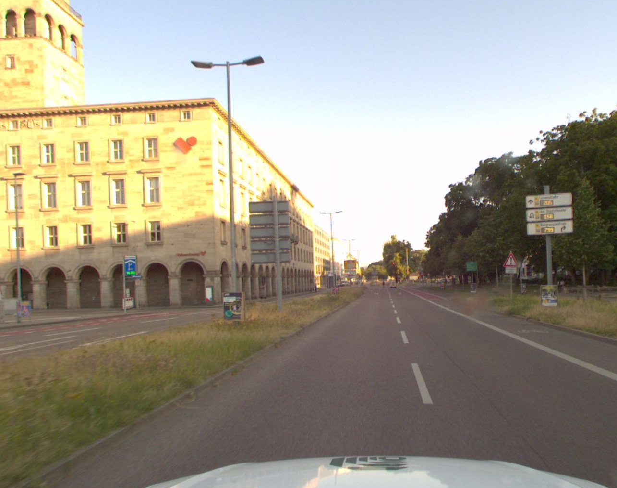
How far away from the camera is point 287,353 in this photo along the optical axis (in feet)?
34.2

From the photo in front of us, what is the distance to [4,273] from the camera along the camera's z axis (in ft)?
167

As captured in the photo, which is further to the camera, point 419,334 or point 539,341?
point 419,334

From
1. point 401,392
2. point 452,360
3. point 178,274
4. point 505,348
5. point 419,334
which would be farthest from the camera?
point 178,274

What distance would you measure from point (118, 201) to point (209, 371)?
160ft

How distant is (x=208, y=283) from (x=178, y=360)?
4038 cm

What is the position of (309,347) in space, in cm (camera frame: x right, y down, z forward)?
(9, 251, 1134)

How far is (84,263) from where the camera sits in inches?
1958

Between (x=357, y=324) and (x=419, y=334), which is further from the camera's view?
(x=357, y=324)

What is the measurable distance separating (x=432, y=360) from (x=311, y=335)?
18.4 ft

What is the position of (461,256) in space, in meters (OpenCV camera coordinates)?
(20.05, 1.61, 58.49)

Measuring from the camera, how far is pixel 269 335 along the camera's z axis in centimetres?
1186

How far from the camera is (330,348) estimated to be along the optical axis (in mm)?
11106

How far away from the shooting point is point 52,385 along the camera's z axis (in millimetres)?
5269

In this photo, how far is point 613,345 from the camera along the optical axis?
9993mm

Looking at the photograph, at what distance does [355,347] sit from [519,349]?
12.5ft

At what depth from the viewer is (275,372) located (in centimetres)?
821

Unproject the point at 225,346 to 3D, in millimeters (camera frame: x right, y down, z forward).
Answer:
(-1540, 1955, 9084)

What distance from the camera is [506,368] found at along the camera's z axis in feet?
25.8

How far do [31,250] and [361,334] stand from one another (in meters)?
46.9

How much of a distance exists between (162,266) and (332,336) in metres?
41.7

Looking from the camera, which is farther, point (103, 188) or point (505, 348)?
point (103, 188)

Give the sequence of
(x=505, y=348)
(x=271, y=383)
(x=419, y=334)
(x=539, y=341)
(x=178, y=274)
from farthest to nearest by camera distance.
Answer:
(x=178, y=274)
(x=419, y=334)
(x=539, y=341)
(x=505, y=348)
(x=271, y=383)
